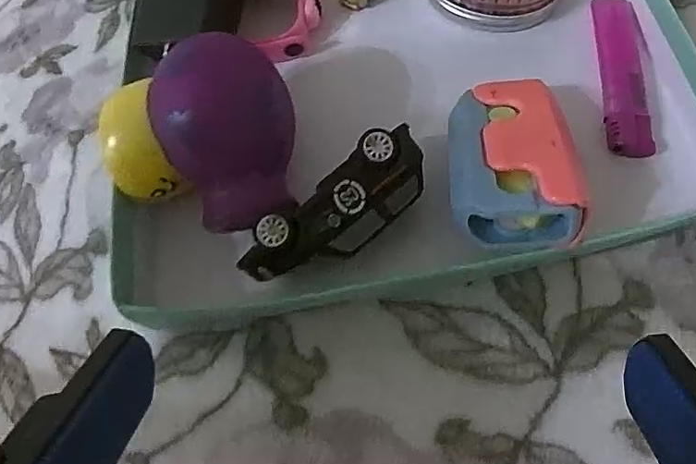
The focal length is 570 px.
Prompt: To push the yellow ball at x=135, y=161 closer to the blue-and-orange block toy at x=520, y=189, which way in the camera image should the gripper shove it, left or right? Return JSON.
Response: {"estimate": "right"}

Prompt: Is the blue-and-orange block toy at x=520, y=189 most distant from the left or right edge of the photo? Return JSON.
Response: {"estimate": "left"}

